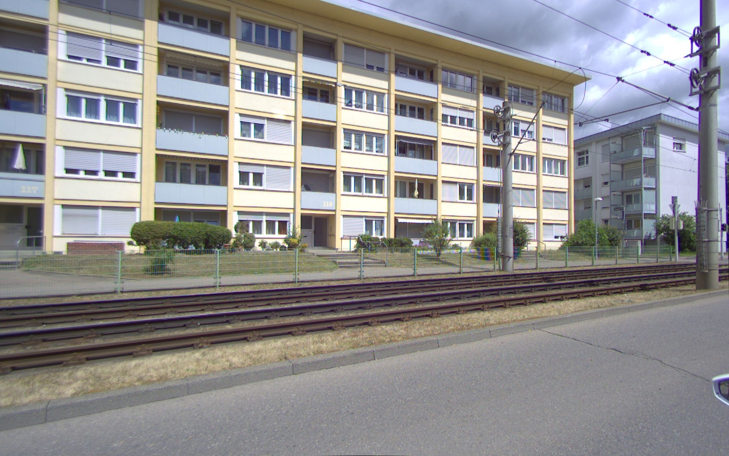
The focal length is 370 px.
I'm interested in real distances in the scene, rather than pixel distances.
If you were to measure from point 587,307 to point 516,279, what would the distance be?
278 inches

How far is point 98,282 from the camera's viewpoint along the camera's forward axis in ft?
36.4

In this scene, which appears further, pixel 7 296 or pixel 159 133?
pixel 159 133

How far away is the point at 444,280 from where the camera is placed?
12011 millimetres

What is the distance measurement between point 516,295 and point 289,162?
16078 millimetres

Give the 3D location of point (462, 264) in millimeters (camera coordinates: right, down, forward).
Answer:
(4746, 1620, 18700)

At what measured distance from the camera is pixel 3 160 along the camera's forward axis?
57.1 ft

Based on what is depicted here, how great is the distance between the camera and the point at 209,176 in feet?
69.0

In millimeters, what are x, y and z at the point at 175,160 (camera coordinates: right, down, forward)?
(-10394, -3675, 20306)

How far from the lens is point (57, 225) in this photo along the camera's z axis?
17.4m

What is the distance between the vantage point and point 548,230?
31291mm

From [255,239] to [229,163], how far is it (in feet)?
13.8

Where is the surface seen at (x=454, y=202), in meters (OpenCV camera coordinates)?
(6.31, -1.96, 27.05)

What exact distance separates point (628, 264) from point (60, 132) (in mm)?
29746

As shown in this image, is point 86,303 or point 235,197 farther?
point 235,197

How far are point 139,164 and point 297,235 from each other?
8.41 m

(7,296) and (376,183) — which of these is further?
(376,183)

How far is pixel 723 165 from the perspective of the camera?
5081 centimetres

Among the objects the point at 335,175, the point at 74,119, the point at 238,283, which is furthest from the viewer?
the point at 335,175

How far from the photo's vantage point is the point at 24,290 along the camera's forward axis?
9.71 meters

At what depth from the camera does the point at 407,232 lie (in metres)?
26.4

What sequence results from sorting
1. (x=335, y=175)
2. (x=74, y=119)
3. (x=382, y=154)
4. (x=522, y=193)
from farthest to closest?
(x=522, y=193), (x=382, y=154), (x=335, y=175), (x=74, y=119)

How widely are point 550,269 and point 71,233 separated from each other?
2244 cm
